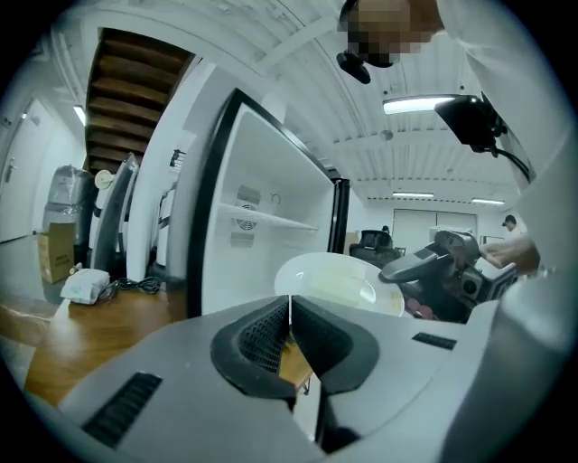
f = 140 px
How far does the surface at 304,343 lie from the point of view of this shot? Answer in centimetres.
8.5 centimetres

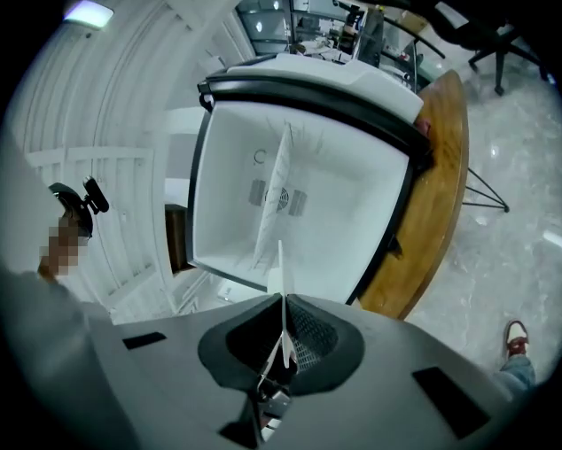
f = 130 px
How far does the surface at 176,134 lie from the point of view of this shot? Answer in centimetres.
23.4 centimetres

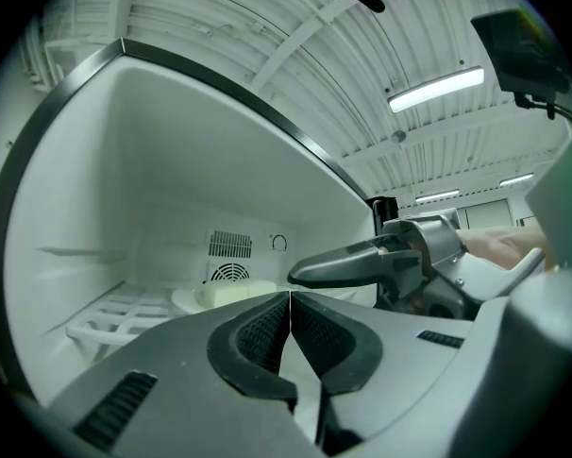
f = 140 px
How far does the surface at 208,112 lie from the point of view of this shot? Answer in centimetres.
7.5 centimetres

